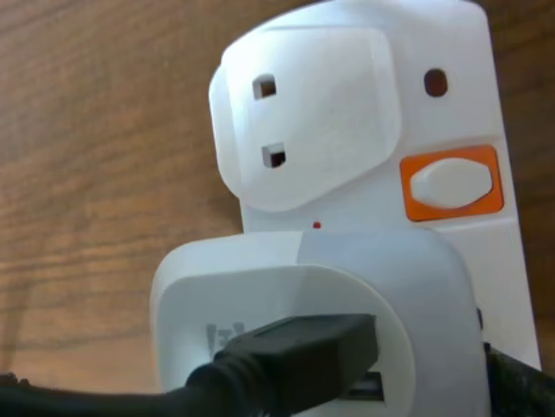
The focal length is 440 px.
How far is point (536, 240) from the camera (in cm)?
11.3
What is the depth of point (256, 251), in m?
0.088
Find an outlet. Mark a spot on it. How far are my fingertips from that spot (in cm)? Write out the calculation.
Where the fingertips would meet: at (225, 399), depth ≈ 9.5 cm
Outlet: at (303, 87), depth ≈ 11.0 cm
Forward = object depth - fingertip depth = 11.0 - 9.5 = 1.5 cm
Right of the fingertips ≈ 2.0 cm
Down from the fingertips ≈ -7.3 cm
Total distance = √(forward² + right² + down²) = √(1.5² + 2.0² + (-7.3)²) = 7.7 cm
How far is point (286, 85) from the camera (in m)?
0.112
